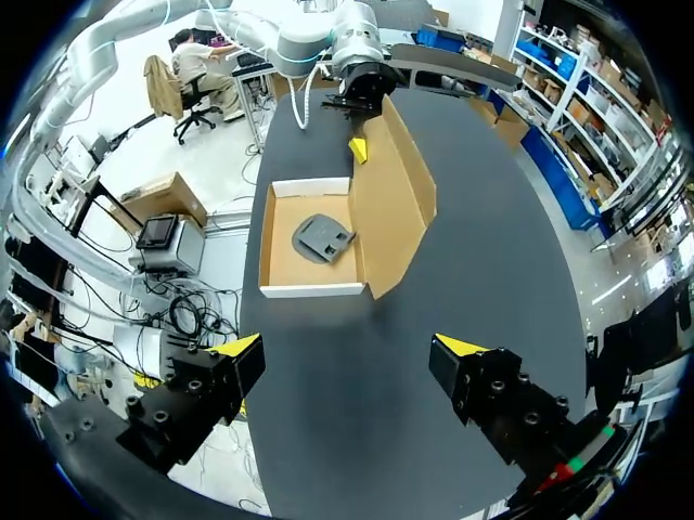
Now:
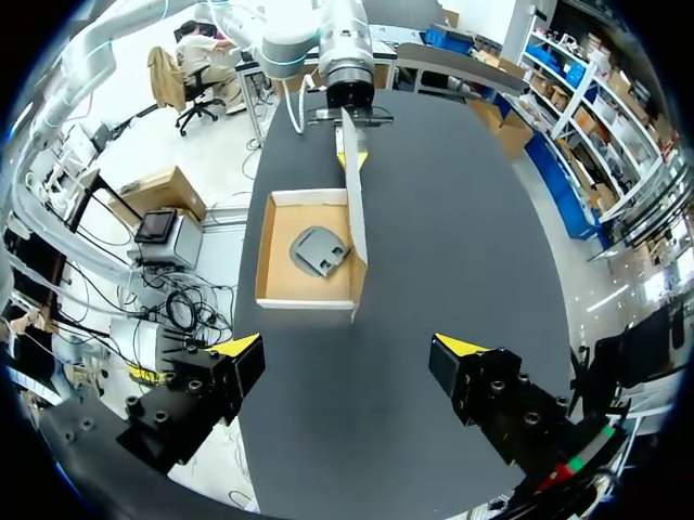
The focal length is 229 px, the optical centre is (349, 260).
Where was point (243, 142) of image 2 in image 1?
[242, 148]
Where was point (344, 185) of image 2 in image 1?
[348, 172]
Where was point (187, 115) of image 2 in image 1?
[184, 124]
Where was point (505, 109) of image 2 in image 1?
[500, 106]
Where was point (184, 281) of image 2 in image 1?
[187, 286]
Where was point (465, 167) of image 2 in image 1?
[464, 155]
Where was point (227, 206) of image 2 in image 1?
[228, 211]
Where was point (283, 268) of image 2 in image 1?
[286, 256]
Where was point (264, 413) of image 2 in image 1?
[269, 409]
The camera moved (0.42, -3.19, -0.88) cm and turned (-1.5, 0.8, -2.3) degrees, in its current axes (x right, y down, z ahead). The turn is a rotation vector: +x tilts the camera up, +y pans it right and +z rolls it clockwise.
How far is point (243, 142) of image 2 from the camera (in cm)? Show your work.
In image 1: (242, 148)
Lens distortion: too large to triangulate
Estimated depth ≈ 157.4 cm
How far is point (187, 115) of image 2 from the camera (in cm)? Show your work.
In image 1: (184, 124)
Lens distortion: too large to triangulate
Estimated depth ≈ 165.6 cm
